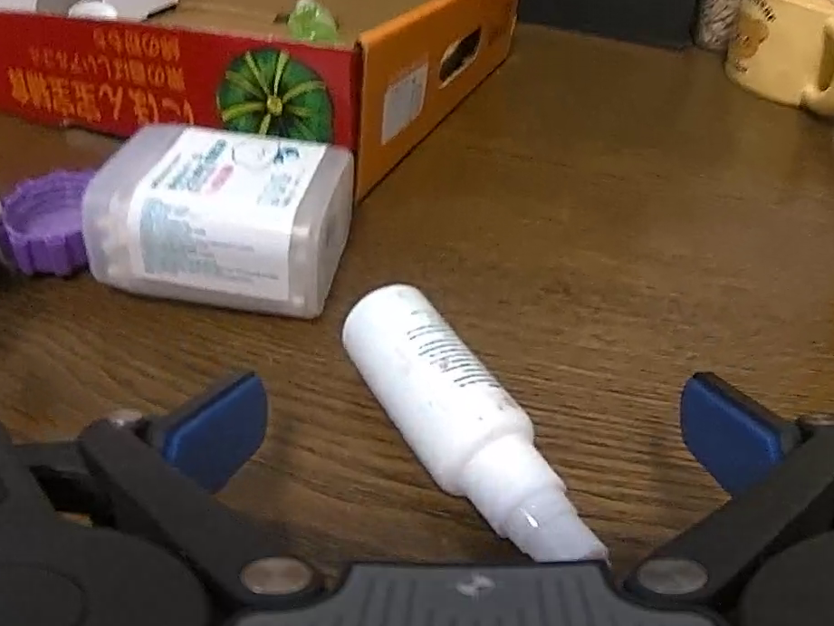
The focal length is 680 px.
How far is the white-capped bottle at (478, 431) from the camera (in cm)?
17.2
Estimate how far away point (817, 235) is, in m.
0.295
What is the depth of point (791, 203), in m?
0.322
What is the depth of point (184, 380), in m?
0.190
